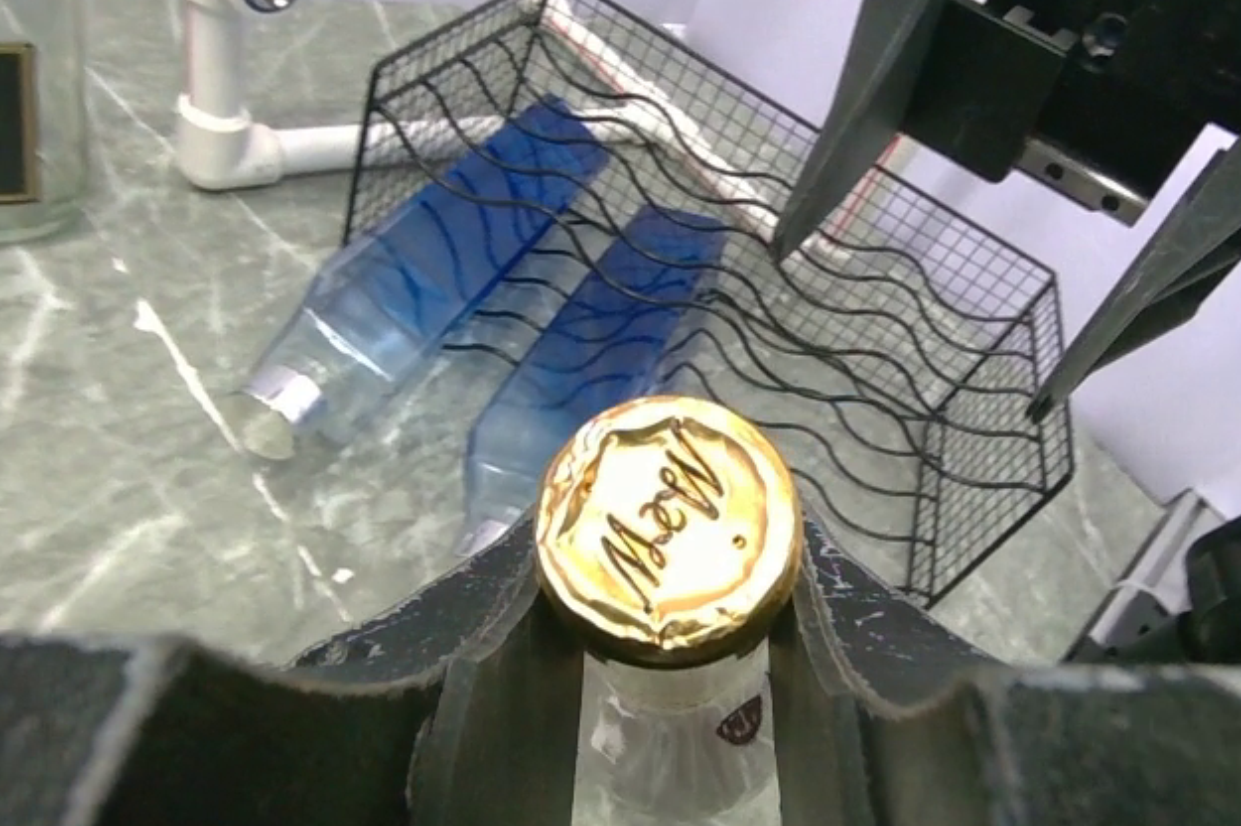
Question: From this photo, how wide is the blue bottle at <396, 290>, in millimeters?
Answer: Something like 57 millimeters.

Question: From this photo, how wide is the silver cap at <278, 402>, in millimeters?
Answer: Something like 27 millimeters.

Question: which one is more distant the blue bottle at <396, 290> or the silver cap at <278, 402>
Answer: The blue bottle is further away.

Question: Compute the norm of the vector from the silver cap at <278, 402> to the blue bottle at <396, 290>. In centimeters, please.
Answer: Straight line: 8.0 centimeters.

